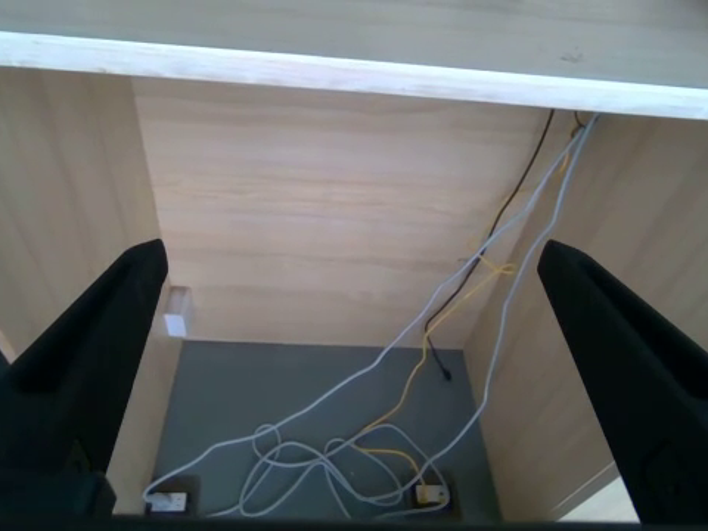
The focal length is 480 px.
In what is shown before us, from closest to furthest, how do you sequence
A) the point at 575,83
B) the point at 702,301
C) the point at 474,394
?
the point at 575,83 → the point at 702,301 → the point at 474,394

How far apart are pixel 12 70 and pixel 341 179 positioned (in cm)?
54.9

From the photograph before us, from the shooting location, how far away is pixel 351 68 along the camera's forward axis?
23.1cm

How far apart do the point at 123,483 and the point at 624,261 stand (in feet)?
2.946

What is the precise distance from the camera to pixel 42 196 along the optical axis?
459 millimetres

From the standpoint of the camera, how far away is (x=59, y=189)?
498mm

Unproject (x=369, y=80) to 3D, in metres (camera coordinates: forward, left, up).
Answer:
(0.235, -0.008, 0.087)

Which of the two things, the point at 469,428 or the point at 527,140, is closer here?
the point at 527,140

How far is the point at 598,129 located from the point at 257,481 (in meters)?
0.916

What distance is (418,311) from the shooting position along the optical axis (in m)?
1.166

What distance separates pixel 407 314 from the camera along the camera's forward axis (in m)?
1.171

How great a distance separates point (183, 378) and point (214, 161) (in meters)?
0.570

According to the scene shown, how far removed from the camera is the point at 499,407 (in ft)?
3.503

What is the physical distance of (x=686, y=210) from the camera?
636 mm

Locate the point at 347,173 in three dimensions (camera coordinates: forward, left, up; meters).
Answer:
(0.875, 0.011, 0.161)

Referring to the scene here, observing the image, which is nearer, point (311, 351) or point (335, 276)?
point (335, 276)

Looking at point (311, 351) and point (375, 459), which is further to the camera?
point (311, 351)

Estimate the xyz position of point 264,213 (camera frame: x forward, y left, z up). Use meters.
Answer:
(0.914, 0.166, 0.096)

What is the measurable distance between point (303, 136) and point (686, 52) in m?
0.586

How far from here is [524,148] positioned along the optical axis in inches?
34.38

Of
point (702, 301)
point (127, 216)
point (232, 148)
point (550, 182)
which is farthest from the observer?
point (550, 182)

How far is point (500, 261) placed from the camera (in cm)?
106.3

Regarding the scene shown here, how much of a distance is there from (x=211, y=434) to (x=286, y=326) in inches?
11.52
